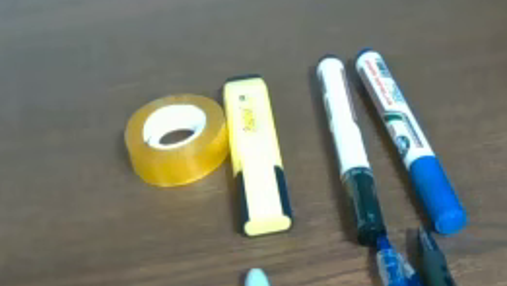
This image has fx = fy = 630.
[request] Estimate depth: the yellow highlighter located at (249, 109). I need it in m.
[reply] 0.35
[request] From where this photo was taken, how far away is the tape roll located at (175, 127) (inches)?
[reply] 14
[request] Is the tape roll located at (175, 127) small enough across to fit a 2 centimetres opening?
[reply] No.
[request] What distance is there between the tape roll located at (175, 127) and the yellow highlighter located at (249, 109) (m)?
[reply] 0.04
